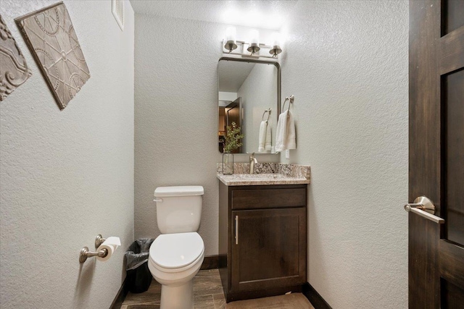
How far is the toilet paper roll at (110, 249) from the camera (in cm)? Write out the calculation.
Edge pixels: (118, 236), (97, 259)
Actual size ≈ 15.0 cm
Size in pixels = √((118 - 97)² + (259 - 236)²) = 31 px
Focal length ≈ 210 px
Depth = focal length · actual size / size in pixels = 210 · 15.0 / 31 = 101.6 cm
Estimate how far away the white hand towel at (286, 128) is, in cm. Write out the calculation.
Edge pixels: (285, 110), (285, 150)
Actual size ≈ 36.3 cm
Size in pixels = 150 - 110 = 40 px
Depth = focal length · actual size / size in pixels = 210 · 36.3 / 40 = 190.6 cm
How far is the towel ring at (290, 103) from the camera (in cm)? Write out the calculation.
Edge pixels: (293, 95), (282, 110)
Actual size ≈ 18.1 cm
Size in pixels = √((293 - 282)² + (110 - 95)²) = 19 px
Depth = focal length · actual size / size in pixels = 210 · 18.1 / 19 = 200.1 cm
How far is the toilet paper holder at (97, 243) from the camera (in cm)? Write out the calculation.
Edge pixels: (78, 259), (108, 251)
Actual size ≈ 14.4 cm
Size in pixels = √((108 - 78)² + (259 - 251)²) = 31 px
Depth = focal length · actual size / size in pixels = 210 · 14.4 / 31 = 97.5 cm
